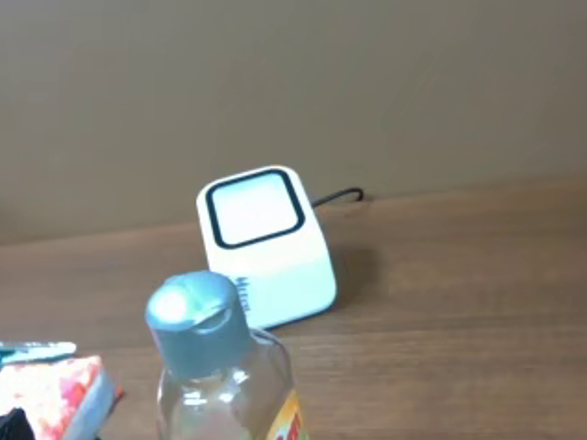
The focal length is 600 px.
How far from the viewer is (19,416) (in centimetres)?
9.4

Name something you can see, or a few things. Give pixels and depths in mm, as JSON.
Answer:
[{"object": "plain brown wall", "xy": [295, 24], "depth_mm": 562}]

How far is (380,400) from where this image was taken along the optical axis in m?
0.368

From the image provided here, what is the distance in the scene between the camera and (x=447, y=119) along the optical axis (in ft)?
1.886

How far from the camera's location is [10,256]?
733mm

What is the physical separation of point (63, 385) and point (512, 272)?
33.4 centimetres

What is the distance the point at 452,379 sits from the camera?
1.204 feet

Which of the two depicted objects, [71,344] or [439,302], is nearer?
[439,302]

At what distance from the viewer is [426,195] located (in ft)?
2.032

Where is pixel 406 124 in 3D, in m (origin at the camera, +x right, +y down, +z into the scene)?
(0.112, -0.094, 0.587)

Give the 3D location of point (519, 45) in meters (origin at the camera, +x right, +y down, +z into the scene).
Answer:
(0.202, -0.156, 0.526)

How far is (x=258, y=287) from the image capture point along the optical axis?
45.4cm

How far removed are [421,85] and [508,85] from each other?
0.261 feet

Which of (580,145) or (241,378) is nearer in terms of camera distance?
(241,378)

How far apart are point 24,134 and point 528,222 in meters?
0.544

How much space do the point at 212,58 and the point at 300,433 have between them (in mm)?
458

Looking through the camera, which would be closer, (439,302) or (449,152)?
(439,302)

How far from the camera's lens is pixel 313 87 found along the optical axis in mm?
588
